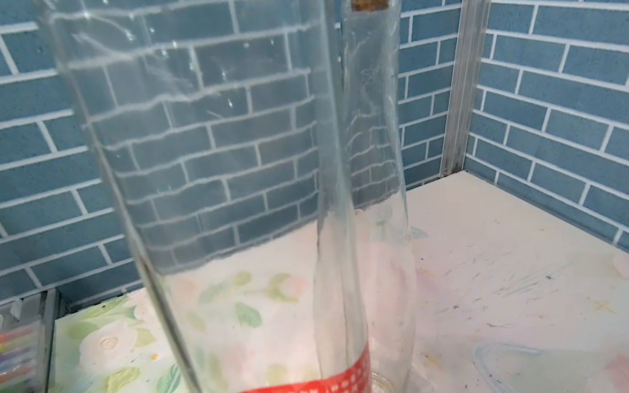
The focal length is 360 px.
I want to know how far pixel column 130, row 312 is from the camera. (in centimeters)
45.2cm

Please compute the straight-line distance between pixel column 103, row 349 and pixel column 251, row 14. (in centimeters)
44.3cm

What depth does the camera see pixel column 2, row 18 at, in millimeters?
388mm

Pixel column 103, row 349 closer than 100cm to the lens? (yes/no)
yes

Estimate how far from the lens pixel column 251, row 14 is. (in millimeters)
93mm

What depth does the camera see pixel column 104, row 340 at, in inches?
16.4in

